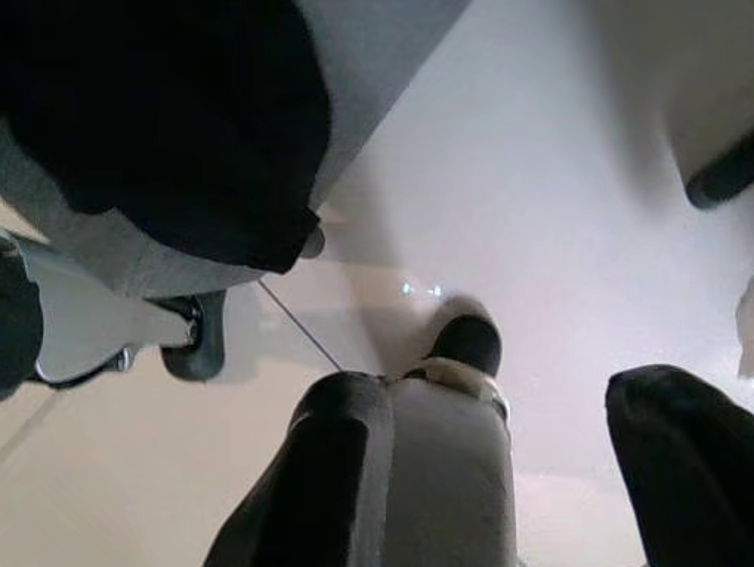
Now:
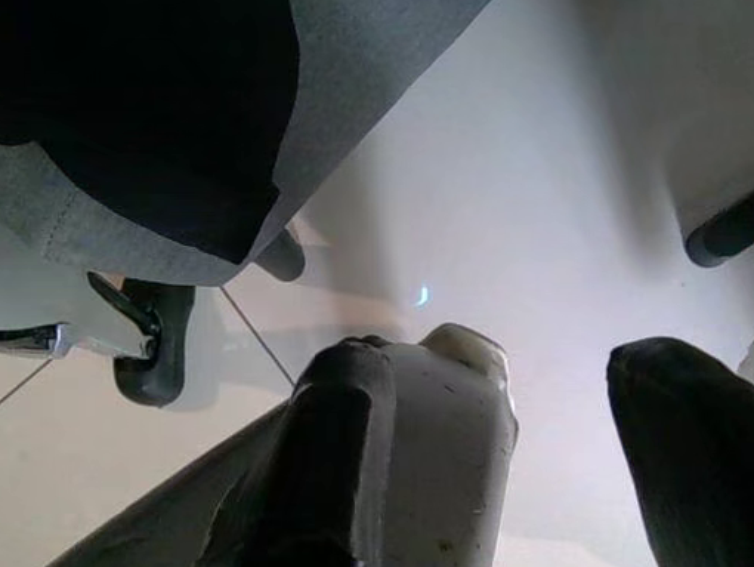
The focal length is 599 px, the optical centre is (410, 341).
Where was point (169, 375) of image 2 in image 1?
[212, 354]
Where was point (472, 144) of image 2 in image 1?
[472, 109]
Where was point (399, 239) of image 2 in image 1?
[410, 208]
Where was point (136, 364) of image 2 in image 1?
[182, 349]
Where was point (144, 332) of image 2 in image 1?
[187, 319]
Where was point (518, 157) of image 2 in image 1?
[518, 118]
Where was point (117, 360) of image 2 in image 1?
[165, 348]
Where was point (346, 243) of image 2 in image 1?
[360, 217]
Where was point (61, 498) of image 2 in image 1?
[128, 472]
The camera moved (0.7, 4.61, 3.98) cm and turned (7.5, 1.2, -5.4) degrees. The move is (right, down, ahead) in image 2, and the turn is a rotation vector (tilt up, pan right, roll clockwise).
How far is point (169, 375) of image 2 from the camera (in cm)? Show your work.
Match in image 1: (212, 354)
Lens distortion: small
With the camera's turn undone = (212, 354) rotated by (-7.5, -1.2, 5.4) degrees = (192, 414)
Shift in y = 414 − 375 = 39 px
Pixels from centre = 414 − 341 = 73 px
Depth = (focal length × move down − pixels from centre × move ahead) / shift = (599 × 4.61 − 73 × 3.98) / 39 = (2761.39 − 290.54) / 39 = 2470.85 / 39 = 63.4 cm
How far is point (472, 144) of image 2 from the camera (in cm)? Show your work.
Match in image 1: (472, 109)
Lens distortion: small
With the camera's turn undone = (472, 109) rotated by (-7.5, -1.2, 5.4) degrees = (474, 201)
Shift in y = 201 − 144 = 57 px
Pixels from centre = 201 − 341 = -140 px
Depth = (focal length × move down − pixels from centre × move ahead) / shift = (599 × 4.61 − (-140) × 3.98) / 57 = (2761.39 − (-557.2)) / 57 = 3318.59 / 57 = 58.2 cm
